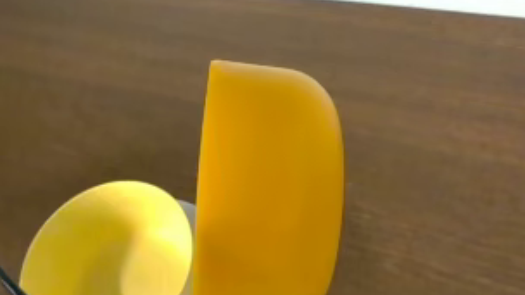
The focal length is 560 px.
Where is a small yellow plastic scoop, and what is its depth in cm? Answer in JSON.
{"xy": [270, 192], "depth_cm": 10.0}
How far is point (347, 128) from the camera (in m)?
0.46
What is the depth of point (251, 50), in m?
0.54
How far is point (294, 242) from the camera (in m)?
0.10
